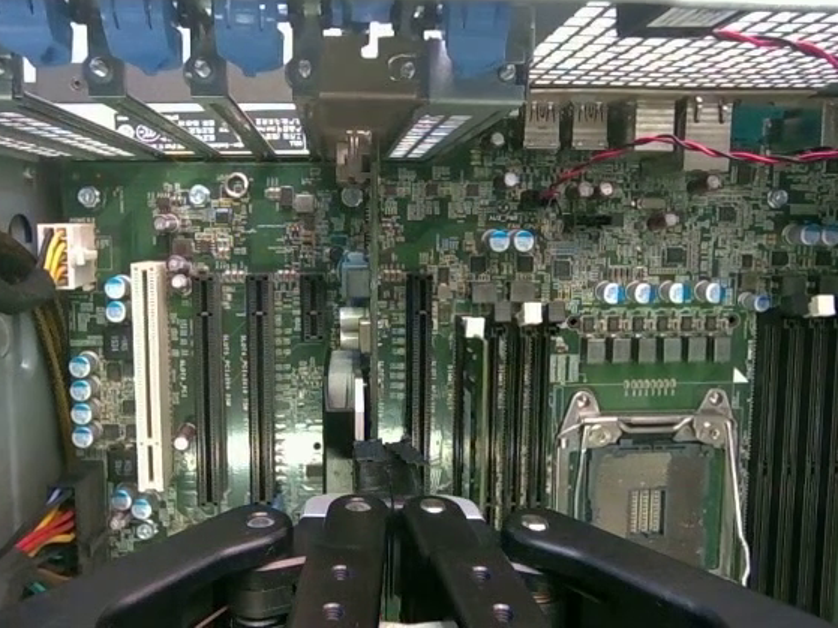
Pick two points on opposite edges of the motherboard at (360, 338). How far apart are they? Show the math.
Physical size ≈ 27.6 cm
Edge pixels: (70, 325), (760, 356)
Size in pixels = √((760 − 70)² + (356 − 325)²) = 691 px
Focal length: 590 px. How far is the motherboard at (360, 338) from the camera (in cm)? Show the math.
Distance = focal length × physical size ÷ size in pixels = 590 × 27.6 ÷ 691 = 23.6 cm
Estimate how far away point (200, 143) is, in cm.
19.0
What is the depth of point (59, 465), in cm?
23.2
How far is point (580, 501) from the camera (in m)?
0.239
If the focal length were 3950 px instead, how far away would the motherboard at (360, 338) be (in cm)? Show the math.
Distance = focal length × physical size ÷ size in pixels = 3950 × 27.6 ÷ 691 = 157.8 cm
